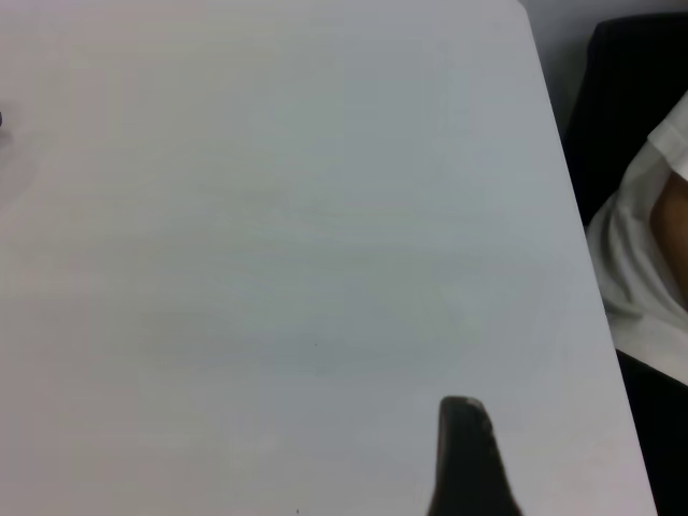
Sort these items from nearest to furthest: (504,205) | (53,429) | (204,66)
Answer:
(53,429) < (504,205) < (204,66)

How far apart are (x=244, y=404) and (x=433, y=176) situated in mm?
269

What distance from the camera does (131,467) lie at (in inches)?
17.58

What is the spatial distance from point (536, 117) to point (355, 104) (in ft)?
0.59

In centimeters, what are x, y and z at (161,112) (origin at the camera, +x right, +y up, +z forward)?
(-16.3, 14.0, 60.8)

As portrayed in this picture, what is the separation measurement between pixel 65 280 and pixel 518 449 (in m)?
0.37

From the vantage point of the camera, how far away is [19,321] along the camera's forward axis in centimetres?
49.3

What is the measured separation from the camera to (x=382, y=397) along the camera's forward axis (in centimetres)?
48.6

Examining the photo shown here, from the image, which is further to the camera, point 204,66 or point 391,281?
point 204,66

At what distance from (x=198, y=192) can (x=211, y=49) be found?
17.6 cm

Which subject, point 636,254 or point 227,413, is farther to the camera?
point 636,254

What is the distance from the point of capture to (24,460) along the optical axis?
44.3 centimetres

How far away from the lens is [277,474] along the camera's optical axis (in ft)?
1.48

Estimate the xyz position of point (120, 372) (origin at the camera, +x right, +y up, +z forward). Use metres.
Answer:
(-0.158, -0.080, 0.479)

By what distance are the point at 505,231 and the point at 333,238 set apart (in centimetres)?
15.1

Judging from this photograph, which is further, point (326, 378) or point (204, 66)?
point (204, 66)

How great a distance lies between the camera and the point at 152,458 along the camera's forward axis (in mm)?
451

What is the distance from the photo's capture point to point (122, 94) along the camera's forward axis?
615 mm

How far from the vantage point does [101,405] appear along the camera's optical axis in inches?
18.34

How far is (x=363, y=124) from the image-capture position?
62.2cm

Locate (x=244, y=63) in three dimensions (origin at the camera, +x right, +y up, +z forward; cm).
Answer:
(-9.2, 19.7, 64.9)

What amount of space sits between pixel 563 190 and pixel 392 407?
26.8cm

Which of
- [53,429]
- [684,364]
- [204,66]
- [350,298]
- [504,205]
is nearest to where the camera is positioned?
[53,429]
